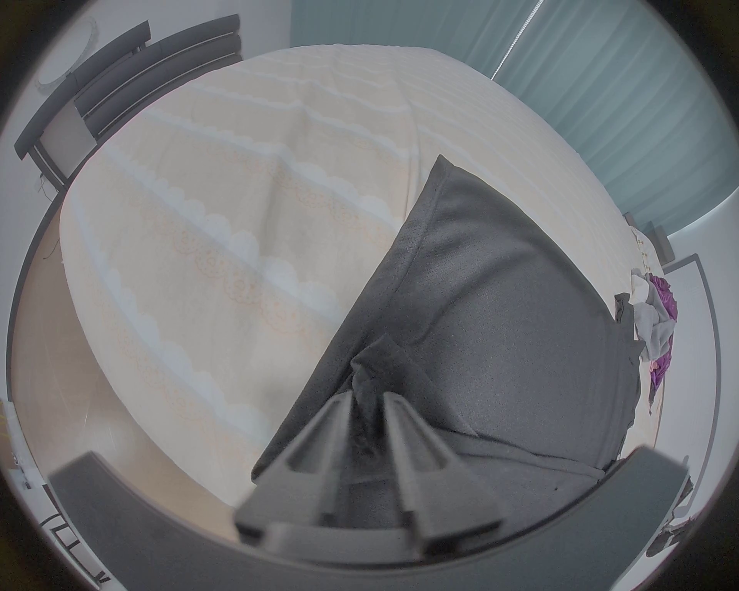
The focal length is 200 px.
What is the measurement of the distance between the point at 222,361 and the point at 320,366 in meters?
0.055

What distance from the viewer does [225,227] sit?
0.108m

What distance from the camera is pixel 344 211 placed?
5.15 inches

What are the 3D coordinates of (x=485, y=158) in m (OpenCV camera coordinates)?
(0.147, -0.173, 0.199)

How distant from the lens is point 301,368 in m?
0.099

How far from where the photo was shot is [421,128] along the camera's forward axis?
0.603ft

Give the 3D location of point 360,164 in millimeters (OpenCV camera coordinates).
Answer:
(-7, -108, 146)

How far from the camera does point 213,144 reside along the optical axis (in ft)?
0.413

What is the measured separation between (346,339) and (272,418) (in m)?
0.059

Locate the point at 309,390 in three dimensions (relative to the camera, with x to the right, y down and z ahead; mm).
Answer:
(-31, 49, 95)

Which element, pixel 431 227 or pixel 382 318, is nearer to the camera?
pixel 382 318

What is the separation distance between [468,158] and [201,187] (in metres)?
0.265

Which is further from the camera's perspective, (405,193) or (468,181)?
(468,181)

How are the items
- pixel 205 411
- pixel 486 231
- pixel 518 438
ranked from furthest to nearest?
pixel 486 231
pixel 518 438
pixel 205 411

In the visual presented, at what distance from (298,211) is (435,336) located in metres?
0.120

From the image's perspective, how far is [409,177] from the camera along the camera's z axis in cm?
15.3

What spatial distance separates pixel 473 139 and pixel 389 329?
0.285m

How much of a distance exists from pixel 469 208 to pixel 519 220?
7.3 cm

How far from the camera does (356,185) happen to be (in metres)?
0.139

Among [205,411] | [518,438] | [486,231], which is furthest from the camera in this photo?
[486,231]

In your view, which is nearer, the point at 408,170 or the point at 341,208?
the point at 341,208

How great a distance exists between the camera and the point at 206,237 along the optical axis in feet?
0.340

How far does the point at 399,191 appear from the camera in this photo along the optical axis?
14.6 centimetres
